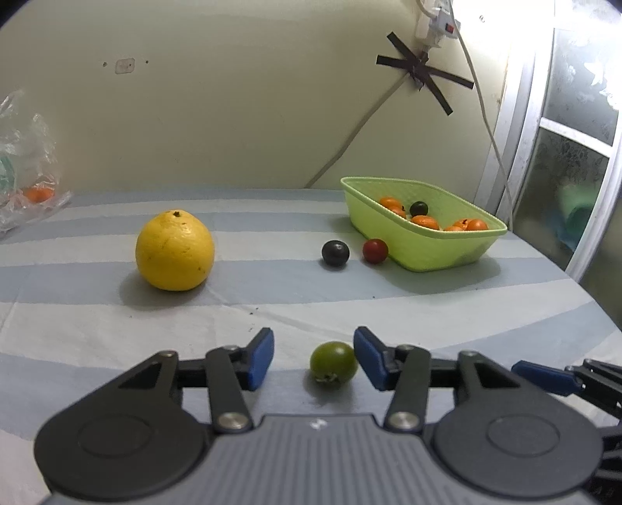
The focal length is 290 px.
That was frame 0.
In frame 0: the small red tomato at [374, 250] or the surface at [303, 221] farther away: The surface at [303, 221]
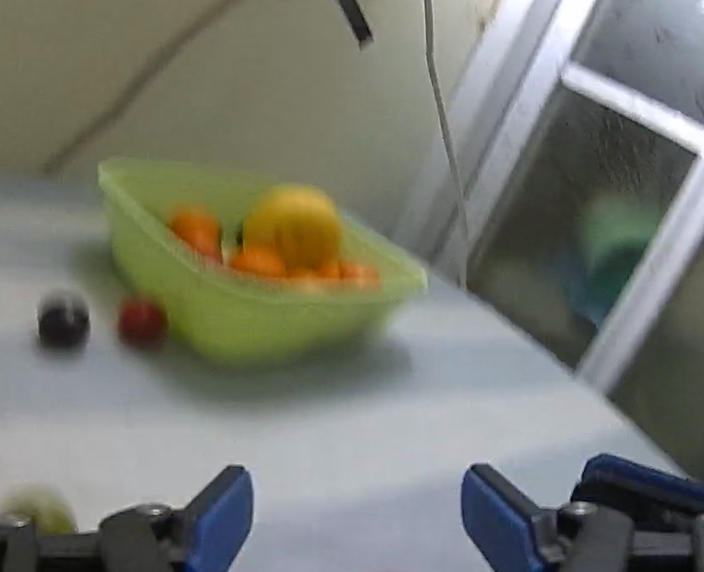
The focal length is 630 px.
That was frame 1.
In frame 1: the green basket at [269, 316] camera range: 11.9 in
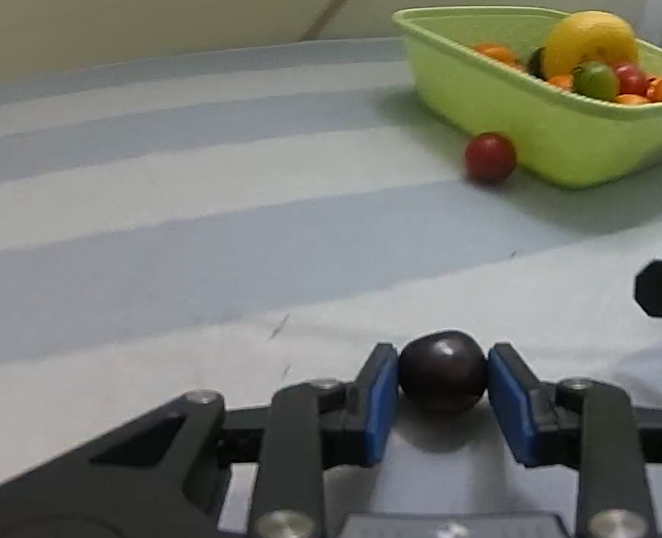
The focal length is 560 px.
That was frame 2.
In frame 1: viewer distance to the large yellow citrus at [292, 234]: 15.8 in
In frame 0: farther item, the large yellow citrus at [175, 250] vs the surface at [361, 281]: The surface at [361, 281]
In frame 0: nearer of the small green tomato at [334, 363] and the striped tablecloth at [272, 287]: The small green tomato
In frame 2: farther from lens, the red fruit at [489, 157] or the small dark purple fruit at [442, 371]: The red fruit
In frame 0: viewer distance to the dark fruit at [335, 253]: 10.7 in
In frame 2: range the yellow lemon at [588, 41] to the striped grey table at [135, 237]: 11.3 in
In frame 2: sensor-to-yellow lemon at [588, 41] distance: 12.1 in
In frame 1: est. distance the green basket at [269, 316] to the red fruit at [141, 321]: 2.6 in
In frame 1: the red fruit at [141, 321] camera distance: 11.9 in
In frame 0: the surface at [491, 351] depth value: 7.9 in
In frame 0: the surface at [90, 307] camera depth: 7.1 in
